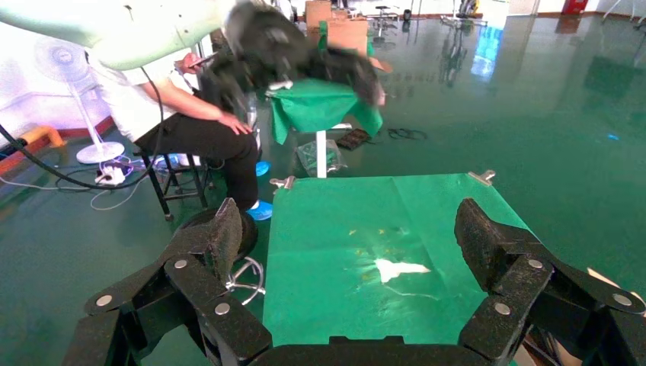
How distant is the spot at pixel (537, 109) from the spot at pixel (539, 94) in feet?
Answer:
1.4
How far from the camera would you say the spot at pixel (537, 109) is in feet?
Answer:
9.6
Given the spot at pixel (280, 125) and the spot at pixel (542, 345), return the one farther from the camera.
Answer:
spot at pixel (280, 125)
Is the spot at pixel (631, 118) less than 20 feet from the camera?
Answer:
Yes
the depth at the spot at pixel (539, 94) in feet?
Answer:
10.6
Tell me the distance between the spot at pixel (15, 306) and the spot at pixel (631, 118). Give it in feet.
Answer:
13.9
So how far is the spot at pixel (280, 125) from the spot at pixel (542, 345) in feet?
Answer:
5.0
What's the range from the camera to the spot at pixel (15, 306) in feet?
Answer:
4.7
